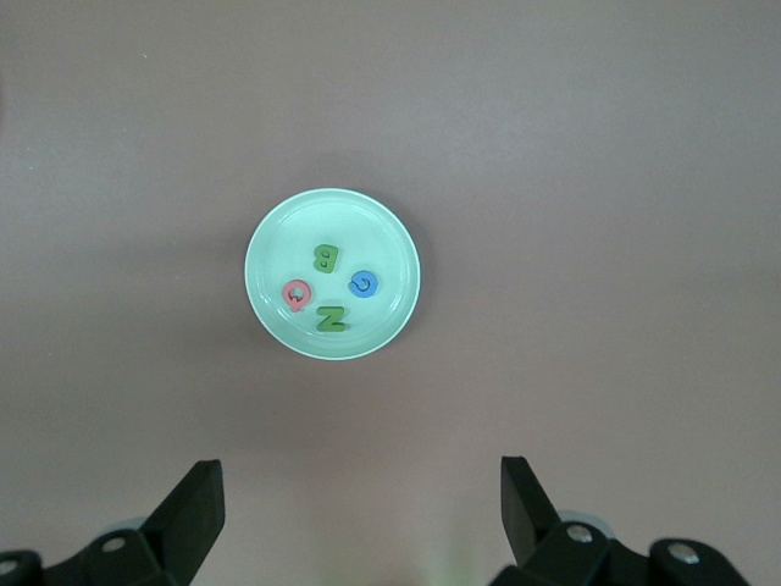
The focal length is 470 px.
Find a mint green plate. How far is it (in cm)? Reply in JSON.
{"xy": [337, 241], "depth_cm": 54.6}
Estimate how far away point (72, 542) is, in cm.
65.5
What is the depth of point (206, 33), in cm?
49.8
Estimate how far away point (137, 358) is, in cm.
58.7
